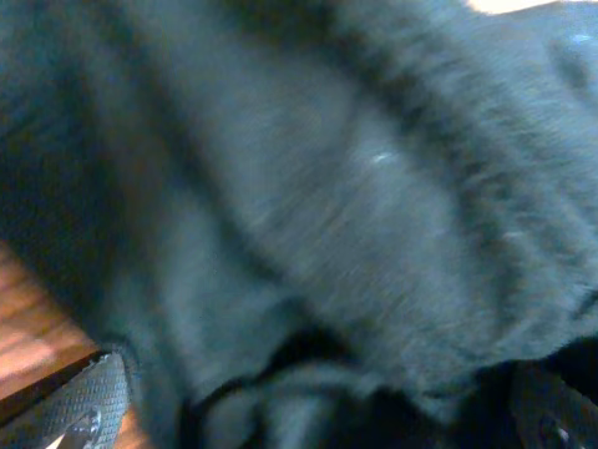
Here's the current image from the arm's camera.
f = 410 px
Input: I'd like the distance from the camera to the spot at pixel (239, 407). [metres] Round it. Reply in plain English.
Output: The spot at pixel (239, 407) is at a depth of 0.10 m.
Input: Find the distance between the spot at pixel (309, 147) and the camera. [metres] Round it. Reply in plain English.
Output: The distance between the lens and the spot at pixel (309, 147) is 0.10 m.
Input: Calculate the distance from the spot at pixel (424, 107) to the spot at pixel (239, 407). [metres] Round it. Reply in plain English.
Output: Between the spot at pixel (424, 107) and the spot at pixel (239, 407), the distance is 0.09 m.
Input: Distance from the spot at pixel (216, 145) to the spot at pixel (309, 147)? [metres] Round it. Reply in plain English.
Output: The segment joining the spot at pixel (309, 147) and the spot at pixel (216, 145) has a length of 0.02 m.
Input: In this picture, how far from the camera is the spot at pixel (173, 110)? [metres] Round it. Reply in plain English.
Output: By my estimate, the spot at pixel (173, 110) is 0.09 m from the camera.
